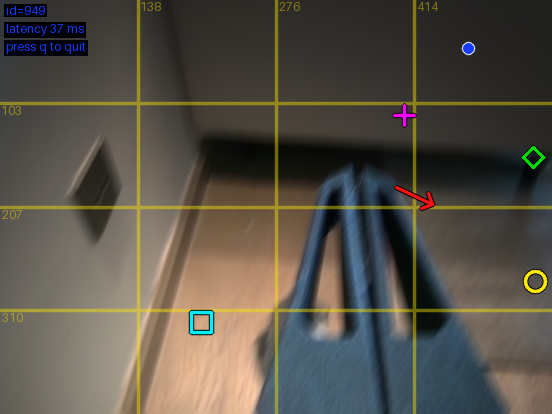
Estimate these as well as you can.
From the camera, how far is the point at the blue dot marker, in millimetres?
789 mm

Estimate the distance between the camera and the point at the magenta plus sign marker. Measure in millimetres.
903 mm

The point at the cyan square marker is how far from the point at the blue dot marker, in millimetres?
656 mm

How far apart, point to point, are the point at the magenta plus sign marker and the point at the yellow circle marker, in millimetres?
409 mm

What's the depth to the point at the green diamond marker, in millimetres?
1044 mm

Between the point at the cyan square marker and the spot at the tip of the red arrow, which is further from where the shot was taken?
the spot at the tip of the red arrow

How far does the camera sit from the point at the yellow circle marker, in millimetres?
902 mm

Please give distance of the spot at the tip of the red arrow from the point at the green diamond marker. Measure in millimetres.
257 mm

